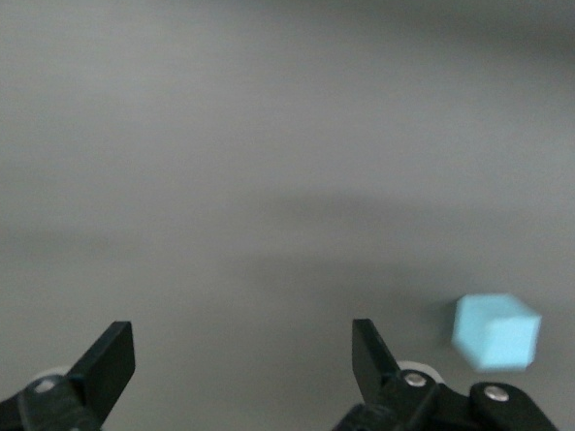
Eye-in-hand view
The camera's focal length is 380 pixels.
What distance is the blue block from the robot's fingertips? Reply in plain English. The blue block is located 0.379 m from the end effector's fingertips.
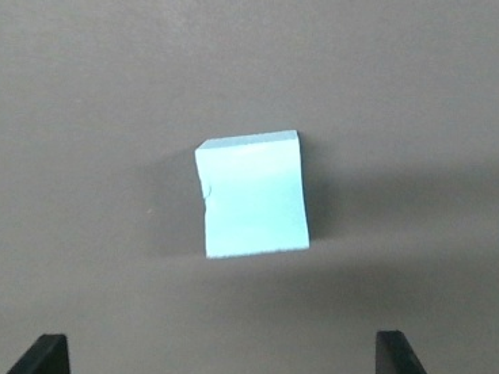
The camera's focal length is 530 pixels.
What distance is the blue block from the robot's fingertips? Reply in plain English. The blue block is located 0.137 m from the end effector's fingertips.
